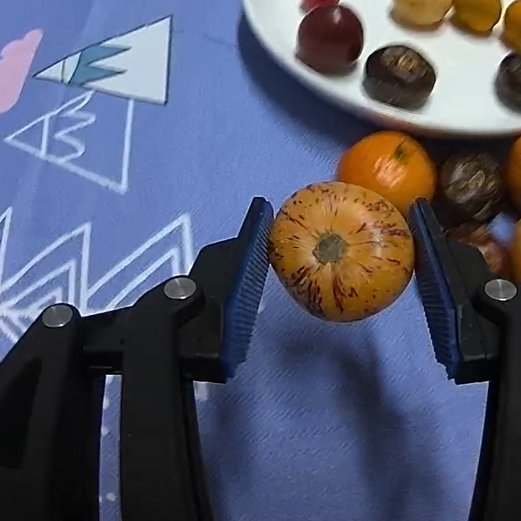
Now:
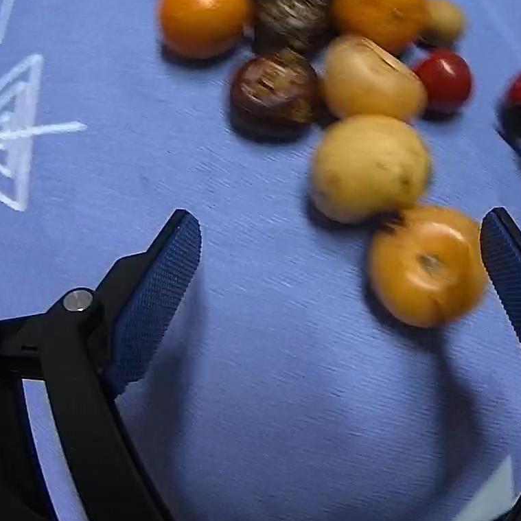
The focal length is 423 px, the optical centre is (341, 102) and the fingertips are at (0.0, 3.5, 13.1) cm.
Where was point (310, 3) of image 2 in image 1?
[487, 170]
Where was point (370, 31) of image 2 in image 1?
out of view
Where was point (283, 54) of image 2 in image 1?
[476, 232]
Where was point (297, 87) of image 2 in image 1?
[496, 267]
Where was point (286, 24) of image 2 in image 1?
[469, 197]
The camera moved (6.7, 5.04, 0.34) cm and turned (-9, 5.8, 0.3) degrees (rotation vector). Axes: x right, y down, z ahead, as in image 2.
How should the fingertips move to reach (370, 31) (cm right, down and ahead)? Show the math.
In image 1: out of view, so can't triangulate
Depth ~ 19.6 cm
Right of the camera = (x - centre x) * depth / focal length = (370 - 341) * 19.6 / 423 = 1.3 cm
Down from the camera = (y - centre y) * depth / focal length = (31 - 102) * 19.6 / 423 = -3.3 cm
From the fingertips = (right, down, depth) - fingertips = (1.3, -3.3, 19.6) - (0.0, 3.5, 13.1) = (1.3, -6.8, 6.5) cm
Between the fingers? no
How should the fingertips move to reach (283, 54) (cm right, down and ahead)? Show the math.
In image 1: (476, 232)
Lens distortion: large, but it has little effect on this depth
With the camera's turn undone = (476, 232) rotated by (9, -5.8, -0.3) degrees = (427, 159)
Parallax in x = 427 - 283 = 144 px
Pixels from centre = 427 - 341 = 86 px
Depth = (focal length * move right - pixels from centre * move ahead) / parallax = (423 * 6.7 - 86 * 0.34) / 144 = (2834.1 - 29.24) / 144 = 2804.86 / 144 = 19.5 cm
Right of the camera = (x - centre x) * depth / focal length = (283 - 341) * 19.5 / 423 = -2.7 cm
Down from the camera = (y - centre y) * depth / focal length = (54 - 102) * 19.5 / 423 = -2.2 cm
From the fingertips = (right, down, depth) - fingertips = (-2.7, -2.2, 19.5) - (0.0, 3.5, 13.1) = (-2.7, -5.7, 6.4) cm
Between the fingers? no
